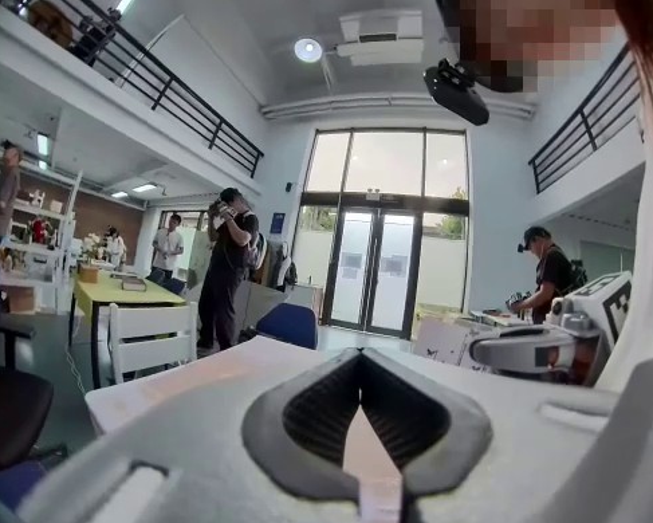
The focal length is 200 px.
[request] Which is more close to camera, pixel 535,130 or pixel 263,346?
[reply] pixel 263,346
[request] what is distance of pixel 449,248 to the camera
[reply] 3.39 m
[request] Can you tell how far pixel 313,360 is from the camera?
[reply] 0.75 m
